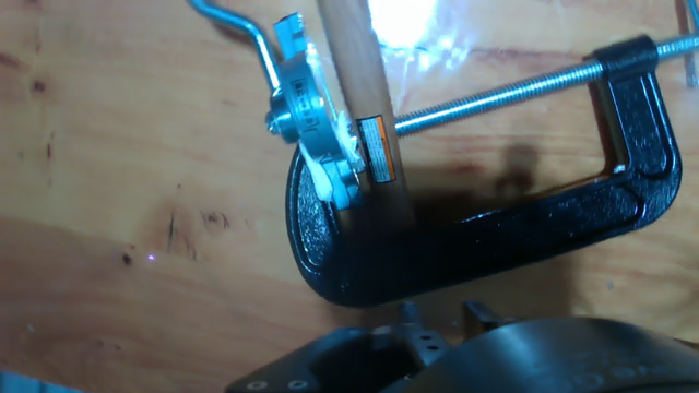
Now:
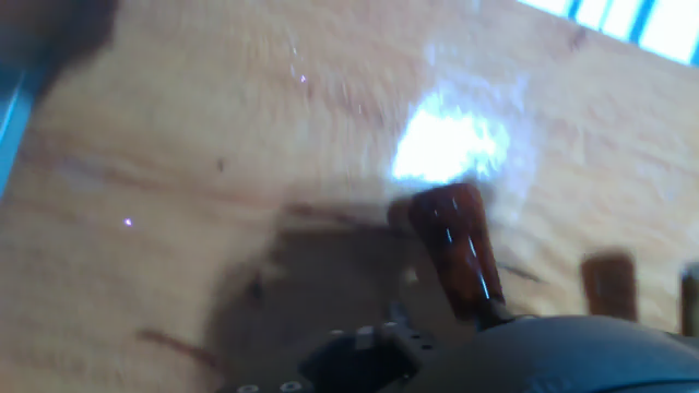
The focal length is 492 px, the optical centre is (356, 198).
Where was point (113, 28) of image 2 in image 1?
out of view
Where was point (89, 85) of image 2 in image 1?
out of view
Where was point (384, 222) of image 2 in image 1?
out of view
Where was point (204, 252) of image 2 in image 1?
out of view
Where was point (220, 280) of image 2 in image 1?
out of view
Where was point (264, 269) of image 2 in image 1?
out of view
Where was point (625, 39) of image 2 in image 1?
out of view
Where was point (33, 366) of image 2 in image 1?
out of view
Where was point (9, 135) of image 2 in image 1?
out of view
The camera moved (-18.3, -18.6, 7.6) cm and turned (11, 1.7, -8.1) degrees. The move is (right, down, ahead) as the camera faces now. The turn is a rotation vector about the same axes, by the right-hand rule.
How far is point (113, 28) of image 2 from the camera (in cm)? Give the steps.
In image 1: out of view, so can't triangulate
Depth by eye ~ 34.6 cm
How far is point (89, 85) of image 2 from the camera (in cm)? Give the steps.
In image 1: out of view, so can't triangulate
Depth by eye ~ 34.7 cm
